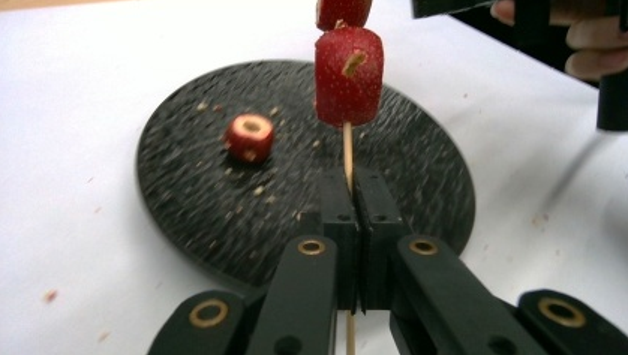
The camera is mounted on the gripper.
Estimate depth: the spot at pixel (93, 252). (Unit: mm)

The depth of the spot at pixel (93, 252) is 161 mm.

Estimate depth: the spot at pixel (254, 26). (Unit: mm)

The depth of the spot at pixel (254, 26) is 357 mm.

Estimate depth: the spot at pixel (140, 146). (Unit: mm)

The depth of the spot at pixel (140, 146) is 181 mm.

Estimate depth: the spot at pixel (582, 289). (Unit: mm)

The depth of the spot at pixel (582, 289) is 196 mm.

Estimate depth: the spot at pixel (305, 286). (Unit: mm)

The depth of the spot at pixel (305, 286) is 57 mm.

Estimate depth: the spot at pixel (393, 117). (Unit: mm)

The depth of the spot at pixel (393, 117) is 257 mm.

